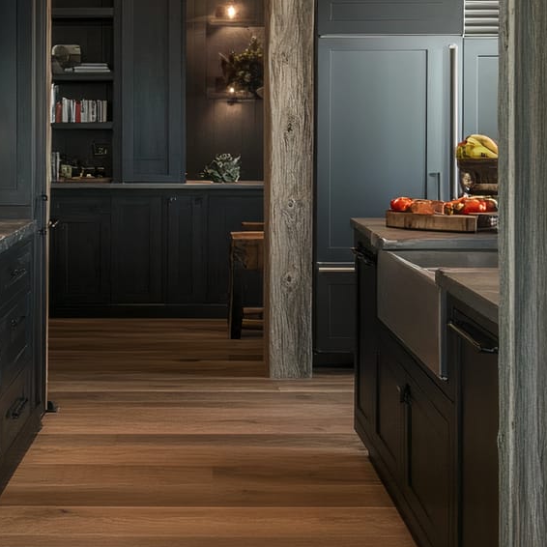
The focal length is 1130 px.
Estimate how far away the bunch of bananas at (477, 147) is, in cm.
430.9
